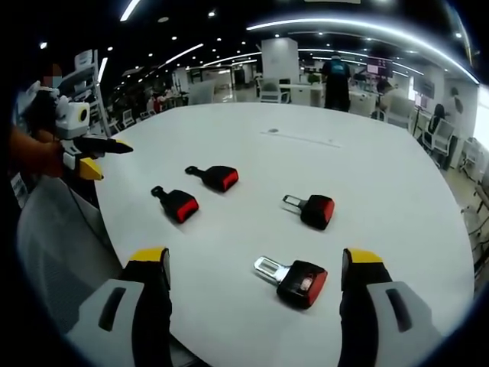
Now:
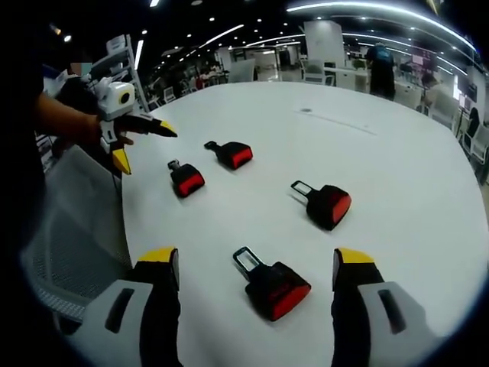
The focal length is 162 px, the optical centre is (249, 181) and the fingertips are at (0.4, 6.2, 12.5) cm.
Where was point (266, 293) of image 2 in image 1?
[293, 288]
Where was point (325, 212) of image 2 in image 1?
[319, 217]
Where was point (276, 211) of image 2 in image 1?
[275, 223]
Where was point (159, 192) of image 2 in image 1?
[151, 220]
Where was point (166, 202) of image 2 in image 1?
[164, 230]
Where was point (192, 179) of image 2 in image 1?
[188, 204]
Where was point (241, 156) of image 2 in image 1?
[229, 179]
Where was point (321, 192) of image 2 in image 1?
[309, 201]
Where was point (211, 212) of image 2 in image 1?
[215, 233]
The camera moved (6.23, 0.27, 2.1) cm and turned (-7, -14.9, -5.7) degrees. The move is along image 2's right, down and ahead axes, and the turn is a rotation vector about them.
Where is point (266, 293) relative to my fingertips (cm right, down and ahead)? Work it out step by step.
In image 1: (293, 288)
Lens distortion: too large to triangulate
Estimated depth ≈ 11.7 cm
Right of the camera ≈ 1.5 cm
Down from the camera ≈ 9.9 cm
Offset = (right, down, depth) - fingertips = (1.5, 9.9, 11.7) - (0.4, 6.2, 12.5) = (1.1, 3.7, -0.8) cm
Is that point where the fingertips would close? no
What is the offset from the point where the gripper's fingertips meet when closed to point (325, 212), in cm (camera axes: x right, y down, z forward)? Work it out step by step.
In image 1: (319, 217)
Lens distortion: small
Without the rotation = (319, 217) rotated by (7, 14.9, 5.7) degrees = (370, 211)
Parallax in x = 370 - 325 = 45 px
Pixels from centre = 370 - 249 = 121 px
Depth = (focal length * move right - pixels from centre * move ahead) / parallax = (162 * 6.23 - 121 * 2.1) / 45 = (1009.26 - 254.1) / 45 = 755.16 / 45 = 16.8 cm
Right of the camera ≈ 8.7 cm
Down from the camera ≈ 3.6 cm
Offset = (right, down, depth) - fingertips = (8.7, 3.6, 16.8) - (0.4, 6.2, 12.5) = (8.3, -2.6, 4.3) cm
Is that point where the fingertips would close? no
